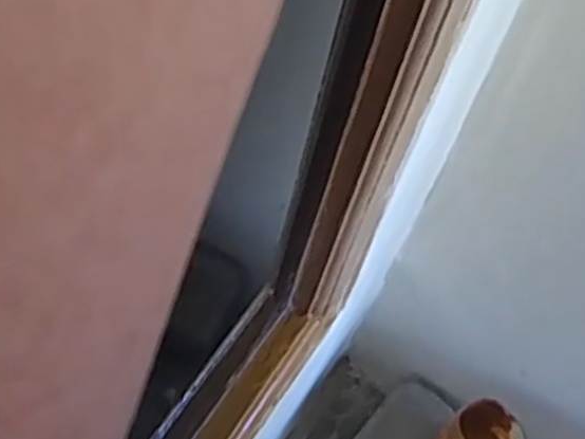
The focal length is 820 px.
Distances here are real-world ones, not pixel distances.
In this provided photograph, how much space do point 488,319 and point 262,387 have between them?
291mm

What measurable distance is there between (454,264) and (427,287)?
48mm

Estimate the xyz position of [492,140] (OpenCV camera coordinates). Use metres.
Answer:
(0.143, -0.058, 0.607)

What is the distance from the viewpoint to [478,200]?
0.669 meters

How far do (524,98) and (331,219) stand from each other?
6.93 inches

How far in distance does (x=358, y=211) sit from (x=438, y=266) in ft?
0.917

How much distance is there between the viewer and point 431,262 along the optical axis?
2.461 feet

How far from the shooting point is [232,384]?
0.544 m

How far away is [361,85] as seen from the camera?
0.410 metres

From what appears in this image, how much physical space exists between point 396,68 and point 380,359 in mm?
555

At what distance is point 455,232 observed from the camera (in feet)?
2.318

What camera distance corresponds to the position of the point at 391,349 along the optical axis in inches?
34.86

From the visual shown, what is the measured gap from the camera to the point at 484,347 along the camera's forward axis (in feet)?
2.608

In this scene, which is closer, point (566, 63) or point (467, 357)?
point (566, 63)

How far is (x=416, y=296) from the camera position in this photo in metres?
0.799

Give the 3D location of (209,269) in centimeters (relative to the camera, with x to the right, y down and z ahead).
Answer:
(-9.5, 5.6, 92.6)

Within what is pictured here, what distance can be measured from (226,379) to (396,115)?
0.223 meters

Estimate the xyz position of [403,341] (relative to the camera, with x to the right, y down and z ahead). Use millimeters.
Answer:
(113, 124, 868)

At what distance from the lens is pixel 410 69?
0.395 m
